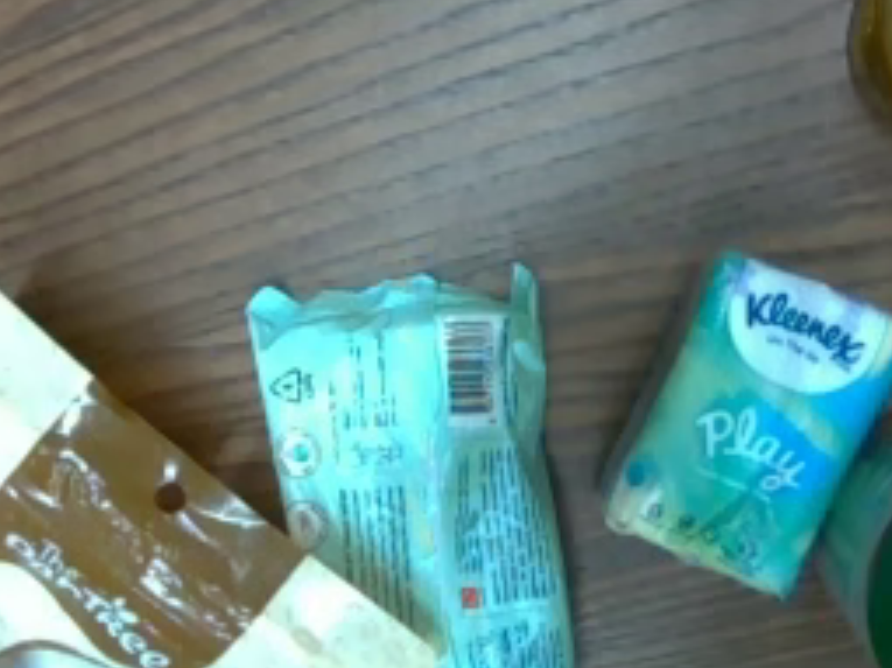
**Question:** To approach the tissue pack from the side away from the teal packet at (421, 505), do I come in from the right or left, in the camera view?
**Answer:** Right.

**Question:** To guard the teal packet at (421, 505) against a sideways collision with the tissue pack, on which side of the teal packet at (421, 505) should a bumper go, left or right?
**Answer:** Right.

